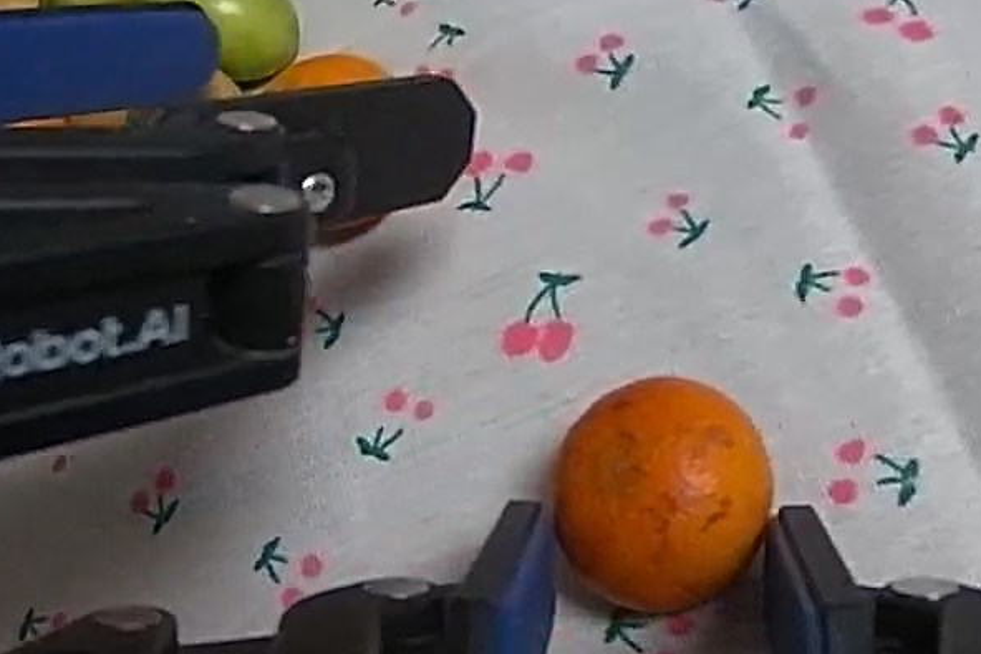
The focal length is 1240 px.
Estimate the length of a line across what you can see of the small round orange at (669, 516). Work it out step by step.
Physical size ≈ 3.0 cm
Endpoints: (625, 384), (699, 605)
Size in pixels = √((699 - 625)² + (605 - 384)²) = 233 px
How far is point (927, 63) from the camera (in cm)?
21.7
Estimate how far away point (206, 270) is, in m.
0.11
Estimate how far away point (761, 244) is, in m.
0.21
